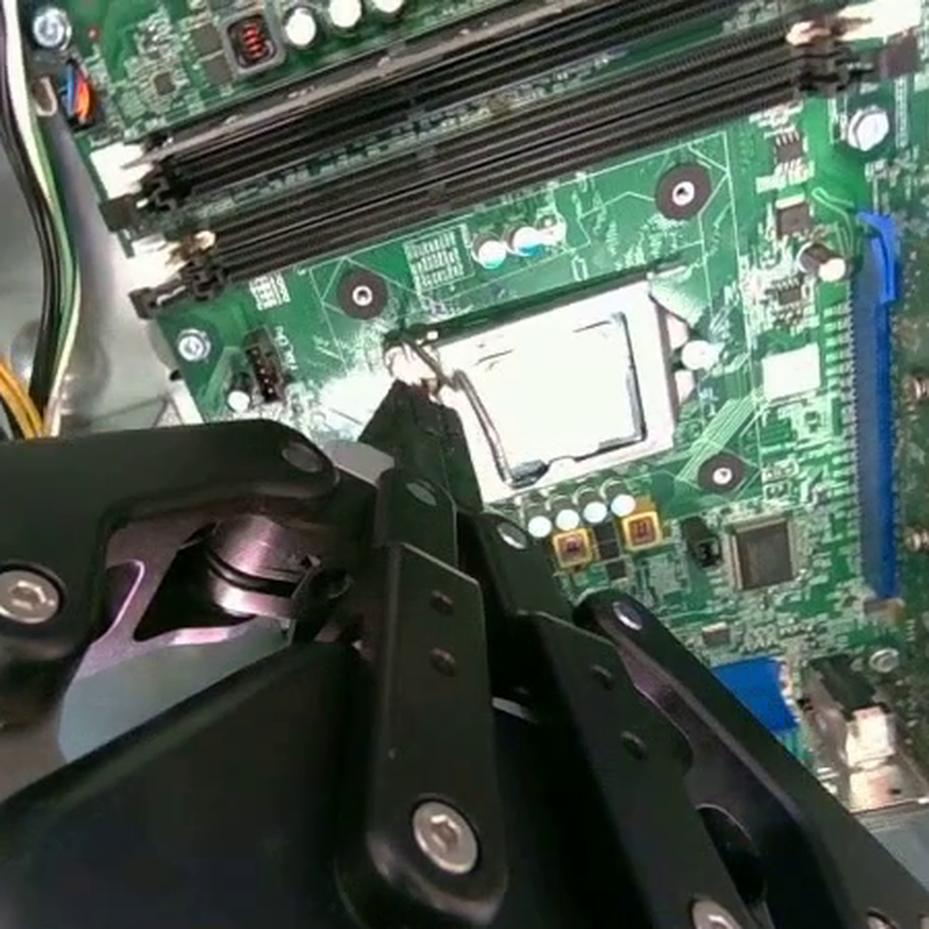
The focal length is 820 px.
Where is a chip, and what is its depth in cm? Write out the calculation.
Position in the image: (760, 556)
Endpoints: (732, 560), (793, 549)
Size in pixels = √((793 − 732)² + (560 − 549)²) = 62 px
Actual size ≈ 1.6 cm
Depth = focal length × actual size ÷ size in pixels = 820 × 1.6 ÷ 62 = 21.2 cm
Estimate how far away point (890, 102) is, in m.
0.172
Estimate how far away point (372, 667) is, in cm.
8.1
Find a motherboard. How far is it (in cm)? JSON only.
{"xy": [655, 236], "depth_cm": 18.7}
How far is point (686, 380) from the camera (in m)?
0.204
